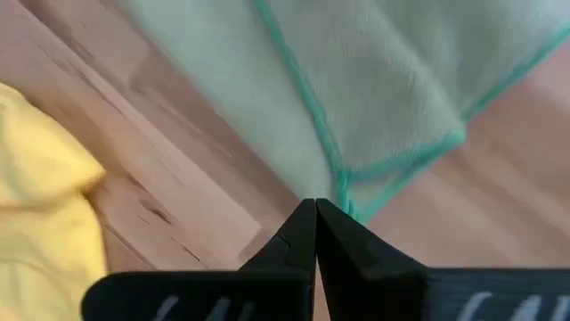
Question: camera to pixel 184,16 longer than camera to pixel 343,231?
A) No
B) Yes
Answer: B)

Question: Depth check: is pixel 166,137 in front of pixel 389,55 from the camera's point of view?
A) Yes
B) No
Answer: B)

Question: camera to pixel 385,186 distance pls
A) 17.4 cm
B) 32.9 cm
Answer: A)

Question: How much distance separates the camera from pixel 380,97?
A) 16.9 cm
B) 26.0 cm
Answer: A)

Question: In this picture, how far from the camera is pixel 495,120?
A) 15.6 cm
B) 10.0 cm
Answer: A)

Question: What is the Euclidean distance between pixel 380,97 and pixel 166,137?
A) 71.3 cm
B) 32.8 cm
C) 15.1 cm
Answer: C)

